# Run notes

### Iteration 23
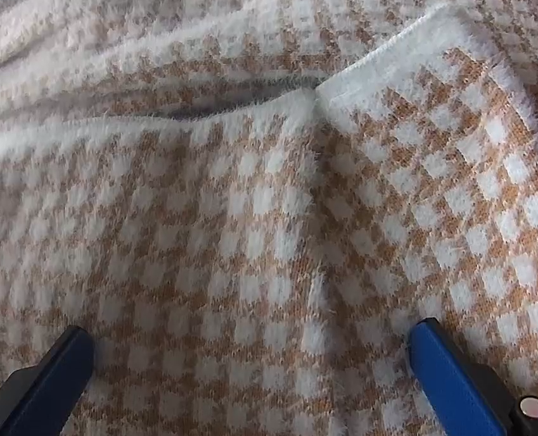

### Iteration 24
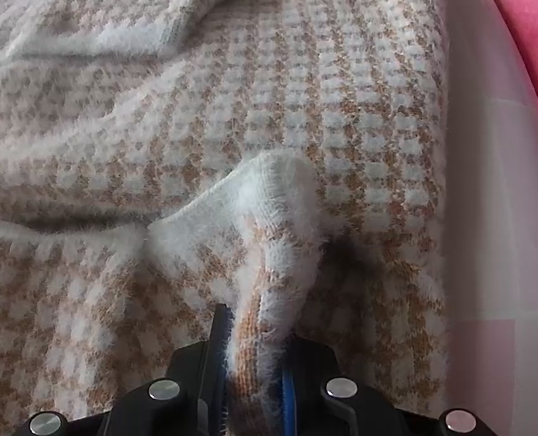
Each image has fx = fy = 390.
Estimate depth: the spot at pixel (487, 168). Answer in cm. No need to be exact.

15

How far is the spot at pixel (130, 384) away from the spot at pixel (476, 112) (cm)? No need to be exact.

18

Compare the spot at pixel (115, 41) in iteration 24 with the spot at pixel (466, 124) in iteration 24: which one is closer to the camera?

spot at pixel (466, 124) in iteration 24

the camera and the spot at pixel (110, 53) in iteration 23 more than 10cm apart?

yes

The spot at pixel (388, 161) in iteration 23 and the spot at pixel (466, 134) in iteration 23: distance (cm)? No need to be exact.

3

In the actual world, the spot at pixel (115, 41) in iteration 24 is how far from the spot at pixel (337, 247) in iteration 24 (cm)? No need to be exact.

16

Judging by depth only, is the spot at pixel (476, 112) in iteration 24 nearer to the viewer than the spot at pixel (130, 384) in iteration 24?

no

